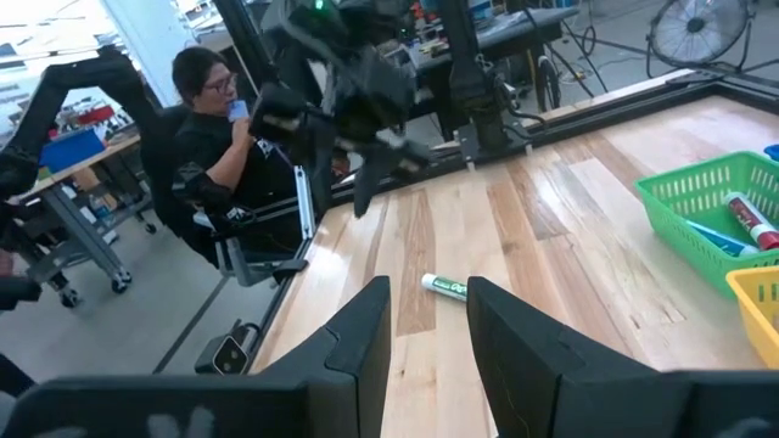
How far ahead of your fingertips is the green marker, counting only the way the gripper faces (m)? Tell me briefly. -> 0.309 m.
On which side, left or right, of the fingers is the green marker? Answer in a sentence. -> For the green marker, it's right.
